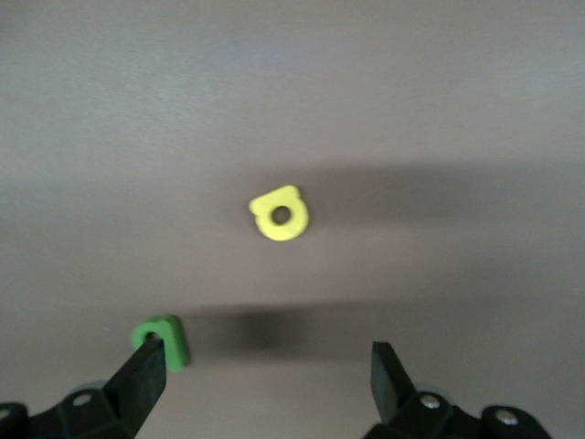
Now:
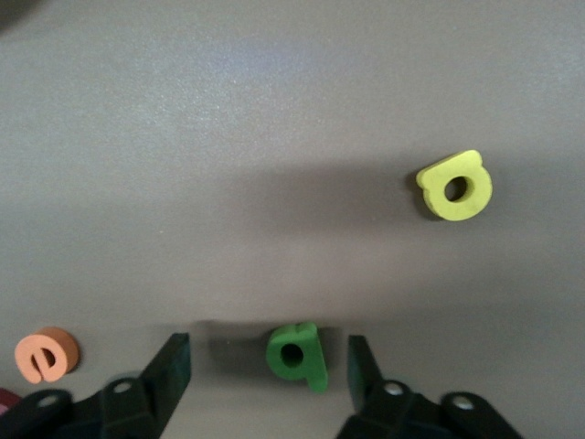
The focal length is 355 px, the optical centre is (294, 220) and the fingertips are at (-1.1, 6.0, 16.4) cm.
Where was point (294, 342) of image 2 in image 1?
[155, 330]
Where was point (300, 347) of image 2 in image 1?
[159, 334]
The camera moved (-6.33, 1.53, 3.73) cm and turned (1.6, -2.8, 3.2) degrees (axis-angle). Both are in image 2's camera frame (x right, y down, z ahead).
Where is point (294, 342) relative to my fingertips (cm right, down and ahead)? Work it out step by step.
In image 1: (155, 330)
Lens distortion: small
Corrected for the turn = (155, 330) rotated by (-1.6, 2.8, -3.2) degrees = (180, 346)
Disparity in x = 180 - 294 = -114 px
Pixels from centre = 180 - 294 = -114 px
Depth = (focal length * move right - pixels from centre * move ahead) / disparity = (355 * (-6.33) - (-114) * 3.73) / (-114) = (-2247.15 - (-425.22)) / (-114) = -1821.93 / (-114) = 16.0 cm
Right of the camera = (x - centre x) * depth / focal length = (294 - 294) * 16.0 / 355 = 0.0 cm
Down from the camera = (y - centre y) * depth / focal length = (342 - 220) * 16.0 / 355 = 5.5 cm
From the fingertips = (right, down, depth) - fingertips = (0.0, 5.5, 16.0) - (-1.1, 6.0, 16.4) = (1.1, -0.5, -0.4) cm
Between the fingers? yes
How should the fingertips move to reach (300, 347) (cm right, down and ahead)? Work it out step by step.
In image 1: (159, 334)
Lens distortion: small
Corrected for the turn = (159, 334) rotated by (-1.6, 2.8, -3.2) degrees = (184, 350)
Disparity in x = 184 - 300 = -116 px
Pixels from centre = 184 - 294 = -110 px
Depth = (focal length * move right - pixels from centre * move ahead) / disparity = (355 * (-6.33) - (-110) * 3.73) / (-116) = (-2247.15 - (-410.3)) / (-116) = -1836.85 / (-116) = 15.8 cm
Right of the camera = (x - centre x) * depth / focal length = (300 - 294) * 15.8 / 355 = 0.3 cm
Down from the camera = (y - centre y) * depth / focal length = (347 - 220) * 15.8 / 355 = 5.7 cm
From the fingertips = (right, down, depth) - fingertips = (0.3, 5.7, 15.8) - (-1.1, 6.0, 16.4) = (1.4, -0.3, -0.6) cm
Between the fingers? yes
